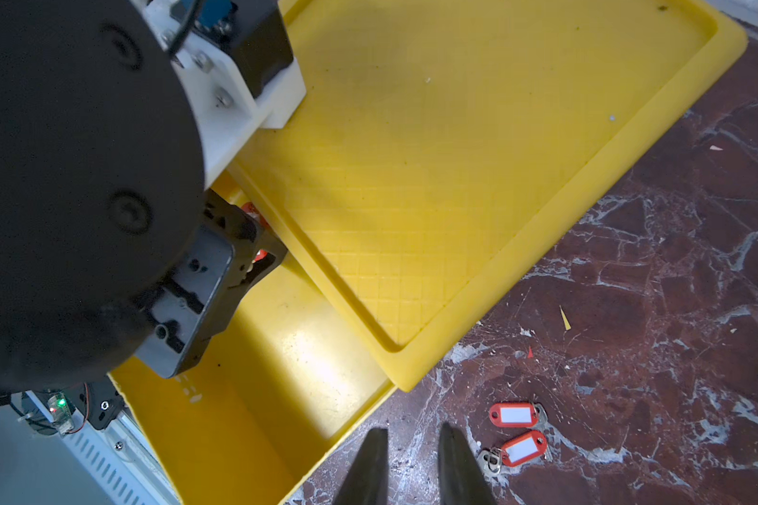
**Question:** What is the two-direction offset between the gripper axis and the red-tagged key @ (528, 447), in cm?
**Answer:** Right: 11.8 centimetres and down: 22.1 centimetres

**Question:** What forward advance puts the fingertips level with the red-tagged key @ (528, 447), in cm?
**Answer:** 15.2 centimetres

